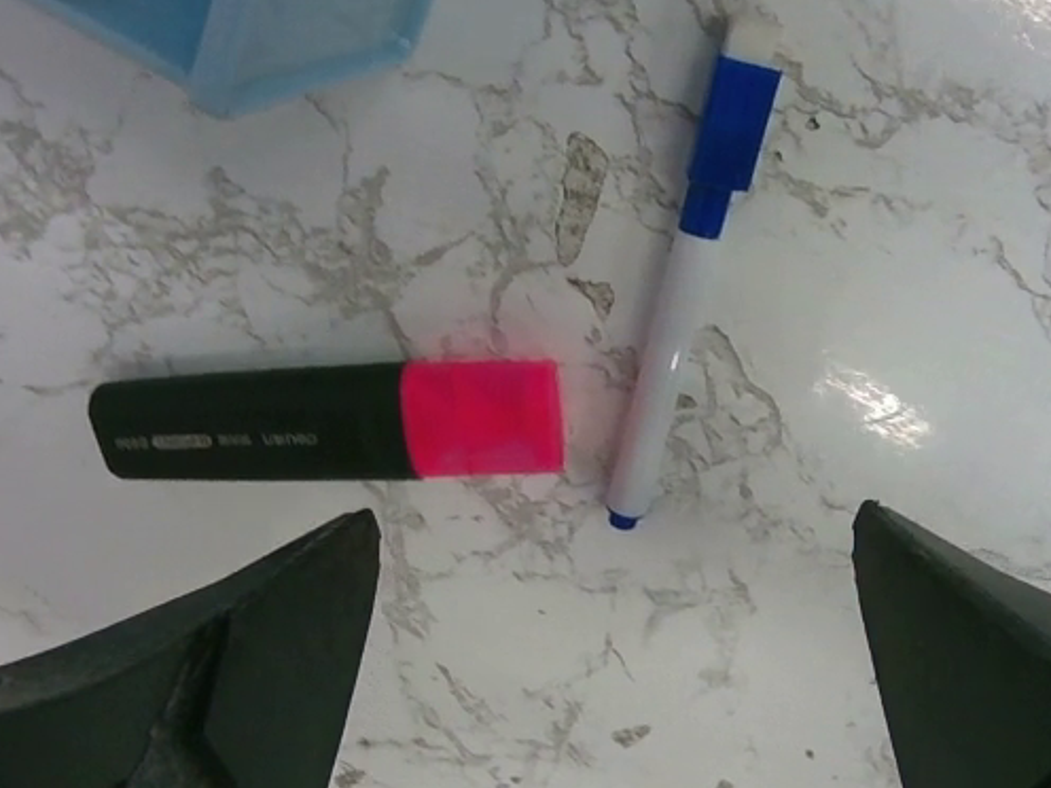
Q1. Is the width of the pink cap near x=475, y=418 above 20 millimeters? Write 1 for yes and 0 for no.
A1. 1

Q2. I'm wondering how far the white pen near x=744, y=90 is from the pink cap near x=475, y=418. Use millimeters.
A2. About 84 millimeters, straight-line.

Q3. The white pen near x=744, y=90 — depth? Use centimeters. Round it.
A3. Close to 15 centimeters.

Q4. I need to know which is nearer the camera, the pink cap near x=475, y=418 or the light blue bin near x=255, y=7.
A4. Looks like the light blue bin.

